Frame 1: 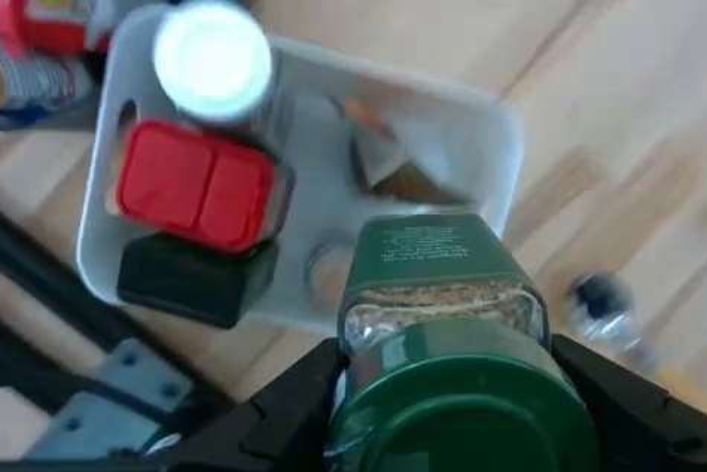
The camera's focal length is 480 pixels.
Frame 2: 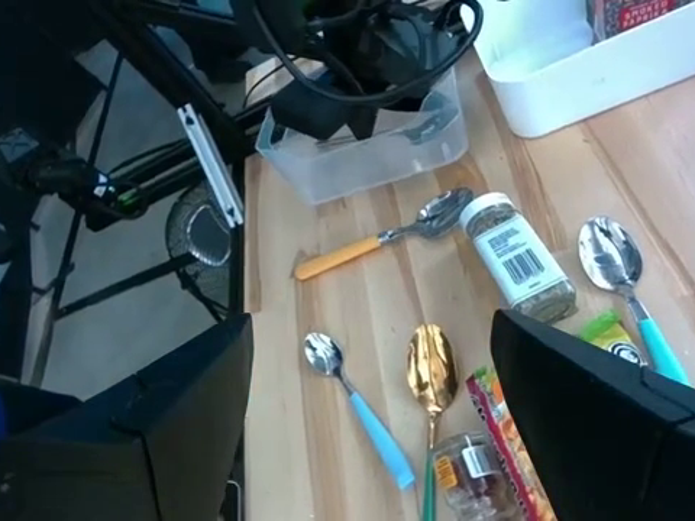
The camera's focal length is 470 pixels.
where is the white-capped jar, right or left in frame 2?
right
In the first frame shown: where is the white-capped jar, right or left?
left
